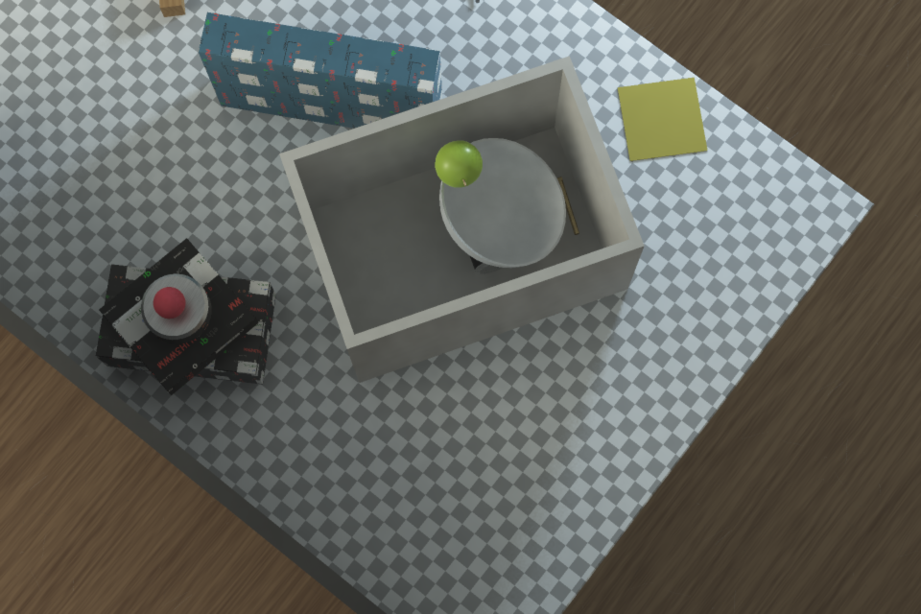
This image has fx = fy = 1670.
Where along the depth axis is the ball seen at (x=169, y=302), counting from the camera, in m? 2.05 m
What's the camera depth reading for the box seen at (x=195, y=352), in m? 2.11 m
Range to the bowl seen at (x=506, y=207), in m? 2.21 m
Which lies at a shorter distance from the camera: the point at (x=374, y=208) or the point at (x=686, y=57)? The point at (x=374, y=208)
